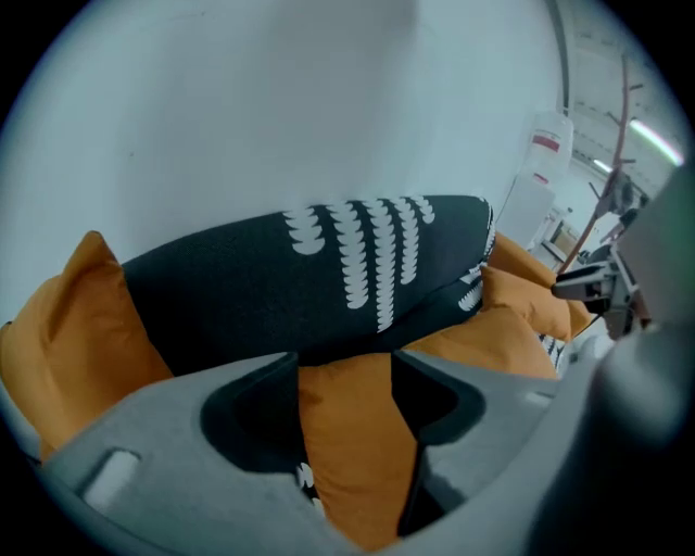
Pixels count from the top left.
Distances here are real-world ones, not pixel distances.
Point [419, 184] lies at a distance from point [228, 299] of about 42 cm.
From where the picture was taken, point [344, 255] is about 24 cm away.
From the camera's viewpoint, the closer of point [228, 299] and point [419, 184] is point [228, 299].
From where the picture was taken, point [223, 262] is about 17 cm away.
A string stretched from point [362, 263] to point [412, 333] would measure 24 cm.
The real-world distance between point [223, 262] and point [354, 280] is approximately 19 cm.
